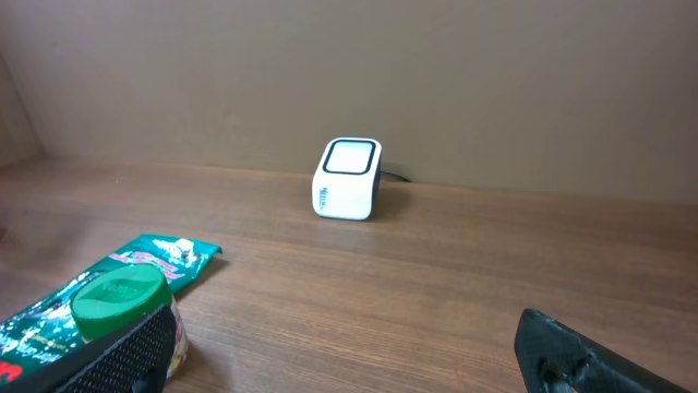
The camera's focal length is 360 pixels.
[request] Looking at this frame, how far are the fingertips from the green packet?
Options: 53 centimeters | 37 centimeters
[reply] 37 centimeters
